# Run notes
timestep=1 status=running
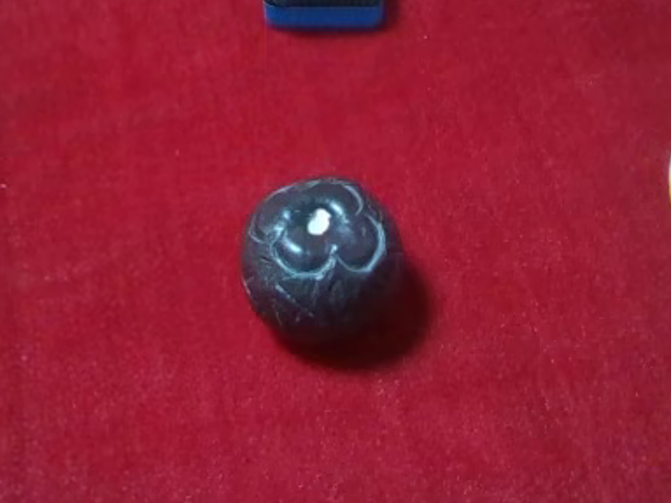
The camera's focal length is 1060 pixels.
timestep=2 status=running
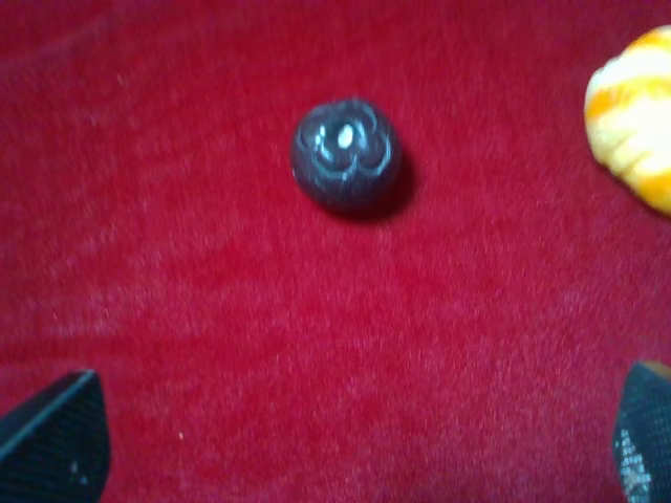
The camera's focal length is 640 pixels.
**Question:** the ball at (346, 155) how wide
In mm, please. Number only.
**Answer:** 56

